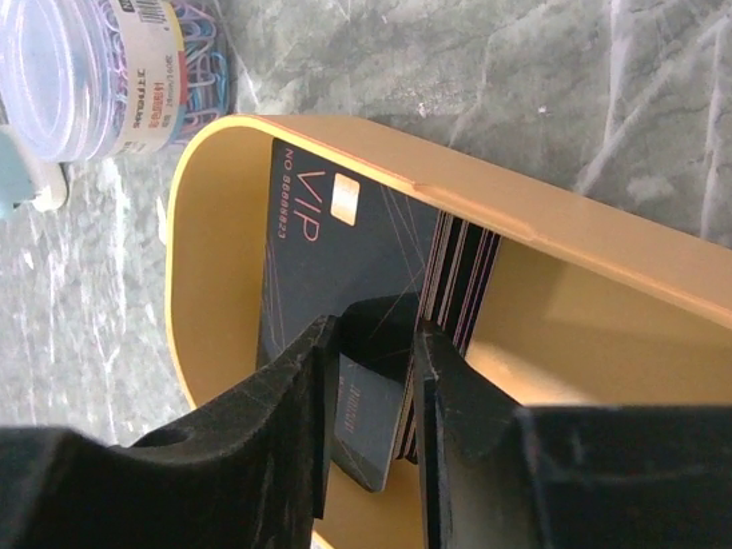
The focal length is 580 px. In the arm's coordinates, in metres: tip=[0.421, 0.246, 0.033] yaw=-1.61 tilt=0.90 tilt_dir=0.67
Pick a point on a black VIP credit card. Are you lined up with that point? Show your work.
Black VIP credit card: at (376, 261)
Going straight down, the gripper lands at: (378, 334)
Error right in the image ≈ 0.004 m
Error up in the image ≈ 0.021 m
Image right, in the arm's axes = (cos(yaw), sin(yaw)) = (cos(-1.61), sin(-1.61)) = (-0.039, -0.999)
Image up, in the arm's axes = (-sin(yaw), cos(yaw)) = (0.999, -0.039)
Move = error right × image right + error up × image up = 0.004 × (-0.039, -0.999) + 0.021 × (0.999, -0.039) = (0.021, -0.005) m
New position = tip + move = (0.421, 0.246) + (0.021, -0.005) = (0.442, 0.241) m
Length of the move = √(0.021² + (-0.005)²) = 0.022 m
Lined up (within 0.02 m)? 0.022 ≥ 0.02, so no
